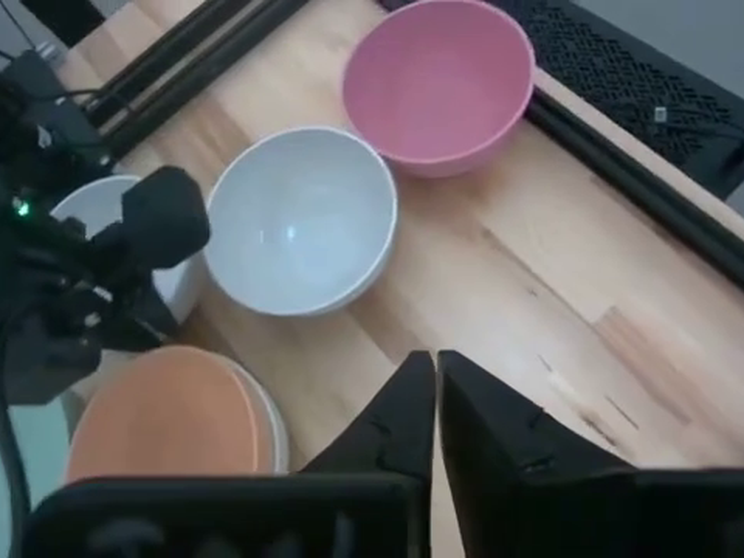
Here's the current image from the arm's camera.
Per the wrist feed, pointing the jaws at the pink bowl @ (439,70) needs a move up.
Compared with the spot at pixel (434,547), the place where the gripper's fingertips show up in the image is higher.
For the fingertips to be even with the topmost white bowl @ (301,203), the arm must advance 33.0 centimeters.
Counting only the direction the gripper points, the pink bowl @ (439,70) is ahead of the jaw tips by 38.3 centimeters.
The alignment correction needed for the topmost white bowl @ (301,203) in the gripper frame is 8.2 centimeters left and 3.3 centimeters down.
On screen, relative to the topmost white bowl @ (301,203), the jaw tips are lower.
